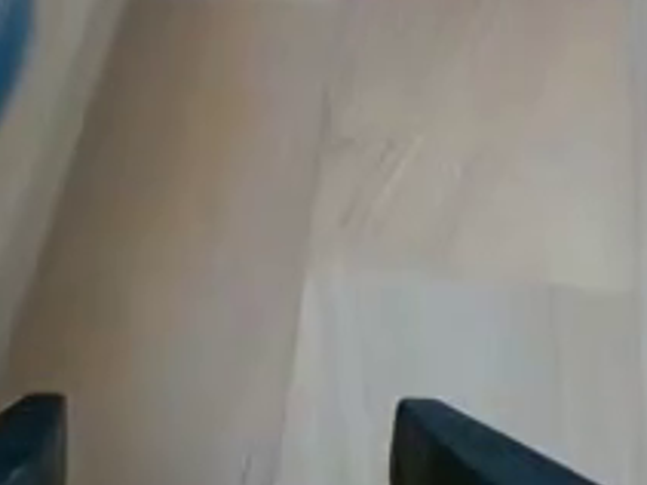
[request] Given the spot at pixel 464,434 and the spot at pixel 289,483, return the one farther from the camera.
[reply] The spot at pixel 289,483.
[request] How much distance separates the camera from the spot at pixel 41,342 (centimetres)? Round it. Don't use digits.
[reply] Thirteen centimetres.
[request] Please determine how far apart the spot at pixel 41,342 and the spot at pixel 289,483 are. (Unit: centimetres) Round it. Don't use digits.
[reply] Four centimetres.
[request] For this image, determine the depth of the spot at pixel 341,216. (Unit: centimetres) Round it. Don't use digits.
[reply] Fourteen centimetres.
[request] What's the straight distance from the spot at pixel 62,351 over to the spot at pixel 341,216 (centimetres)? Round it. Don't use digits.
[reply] Four centimetres.
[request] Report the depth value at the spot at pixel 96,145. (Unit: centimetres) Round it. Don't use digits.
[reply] Fifteen centimetres.
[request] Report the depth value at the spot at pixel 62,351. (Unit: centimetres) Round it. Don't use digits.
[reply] Thirteen centimetres.
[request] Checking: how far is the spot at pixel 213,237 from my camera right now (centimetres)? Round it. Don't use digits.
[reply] Fourteen centimetres.
